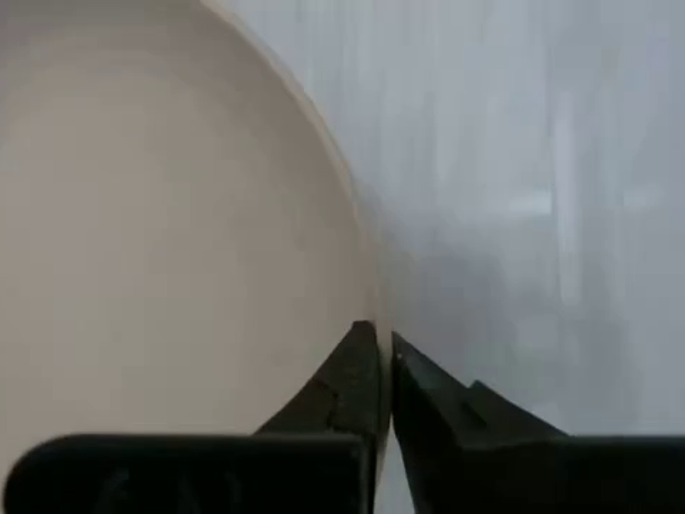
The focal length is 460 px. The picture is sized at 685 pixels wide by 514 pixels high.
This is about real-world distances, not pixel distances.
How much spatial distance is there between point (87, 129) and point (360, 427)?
13.5 centimetres

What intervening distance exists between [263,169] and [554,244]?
0.315 ft

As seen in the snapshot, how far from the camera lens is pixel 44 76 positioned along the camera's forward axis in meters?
0.144

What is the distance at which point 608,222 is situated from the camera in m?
0.148

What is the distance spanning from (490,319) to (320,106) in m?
0.097

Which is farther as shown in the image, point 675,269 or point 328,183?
point 675,269

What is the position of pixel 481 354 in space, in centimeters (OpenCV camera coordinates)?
(4.7, 3.3, 15.8)

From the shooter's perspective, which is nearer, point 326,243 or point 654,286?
point 326,243

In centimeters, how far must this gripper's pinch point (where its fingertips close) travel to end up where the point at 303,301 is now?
2.6

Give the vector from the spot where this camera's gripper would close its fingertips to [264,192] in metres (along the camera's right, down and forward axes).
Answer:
(-0.029, -0.037, 0.021)

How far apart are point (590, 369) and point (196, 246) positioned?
13.1 cm

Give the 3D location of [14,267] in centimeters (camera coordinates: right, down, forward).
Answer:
(-11.3, 0.4, 15.5)

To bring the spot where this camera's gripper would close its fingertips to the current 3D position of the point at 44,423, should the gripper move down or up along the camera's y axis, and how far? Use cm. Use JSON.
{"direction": "down", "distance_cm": 3.8}

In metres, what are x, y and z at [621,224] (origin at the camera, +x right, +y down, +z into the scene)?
(0.088, -0.010, 0.147)

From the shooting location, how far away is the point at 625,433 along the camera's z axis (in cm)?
14.8

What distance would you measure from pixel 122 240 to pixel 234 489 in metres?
0.128

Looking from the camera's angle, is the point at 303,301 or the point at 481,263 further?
the point at 481,263

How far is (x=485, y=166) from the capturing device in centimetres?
15.7

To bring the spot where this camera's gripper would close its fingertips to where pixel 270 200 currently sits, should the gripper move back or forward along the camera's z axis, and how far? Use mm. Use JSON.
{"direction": "forward", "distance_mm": 20}

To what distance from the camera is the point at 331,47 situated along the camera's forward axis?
169 millimetres

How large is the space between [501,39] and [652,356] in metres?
0.113

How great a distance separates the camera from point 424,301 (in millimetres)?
162

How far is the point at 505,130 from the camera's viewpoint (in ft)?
0.510

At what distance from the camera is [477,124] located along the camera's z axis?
158 mm

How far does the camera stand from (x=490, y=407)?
0.066 meters
